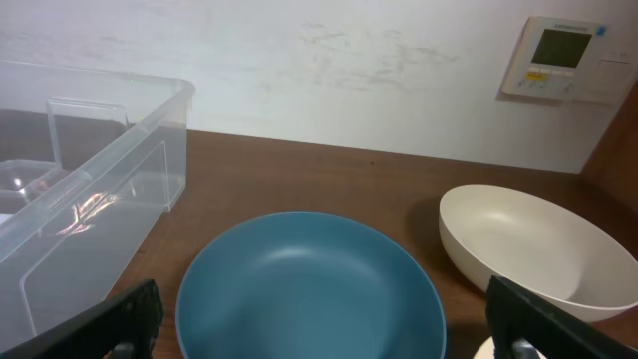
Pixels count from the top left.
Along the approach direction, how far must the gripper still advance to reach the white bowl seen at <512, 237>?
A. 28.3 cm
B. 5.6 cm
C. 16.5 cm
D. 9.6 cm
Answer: A
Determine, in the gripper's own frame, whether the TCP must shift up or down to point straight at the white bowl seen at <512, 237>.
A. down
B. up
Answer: A
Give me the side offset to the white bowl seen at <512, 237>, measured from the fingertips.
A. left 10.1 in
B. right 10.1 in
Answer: B
